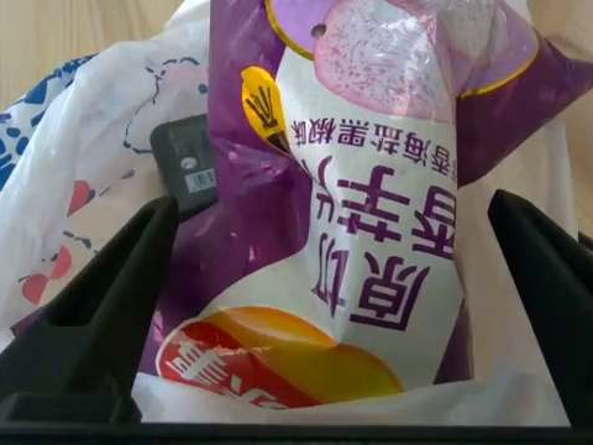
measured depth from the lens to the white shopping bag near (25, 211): 15cm.
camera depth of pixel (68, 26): 33cm.
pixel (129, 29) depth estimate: 33cm.
